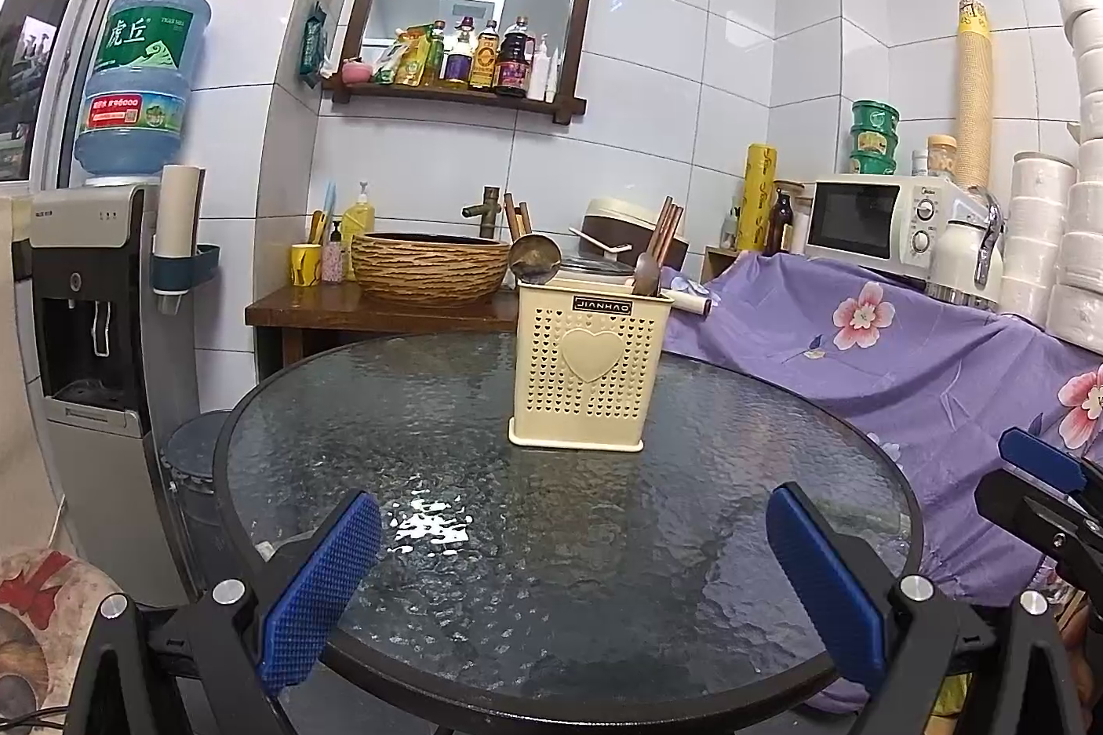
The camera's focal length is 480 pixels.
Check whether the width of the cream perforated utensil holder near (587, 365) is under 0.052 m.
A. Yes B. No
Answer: B
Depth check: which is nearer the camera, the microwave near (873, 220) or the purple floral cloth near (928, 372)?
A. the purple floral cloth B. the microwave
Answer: A
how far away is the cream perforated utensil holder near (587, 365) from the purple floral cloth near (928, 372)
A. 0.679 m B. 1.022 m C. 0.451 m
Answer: A
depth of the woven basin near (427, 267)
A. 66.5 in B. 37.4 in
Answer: B
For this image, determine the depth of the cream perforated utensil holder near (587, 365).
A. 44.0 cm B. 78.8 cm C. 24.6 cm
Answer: A
